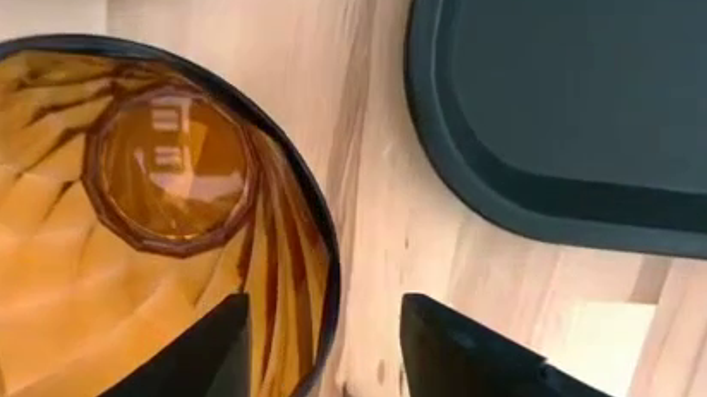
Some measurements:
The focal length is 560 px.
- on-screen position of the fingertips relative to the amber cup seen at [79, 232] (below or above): below
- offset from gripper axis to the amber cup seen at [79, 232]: left 4 inches; down 1 inch
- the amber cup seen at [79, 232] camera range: 9 inches
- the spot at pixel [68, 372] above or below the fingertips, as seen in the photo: below
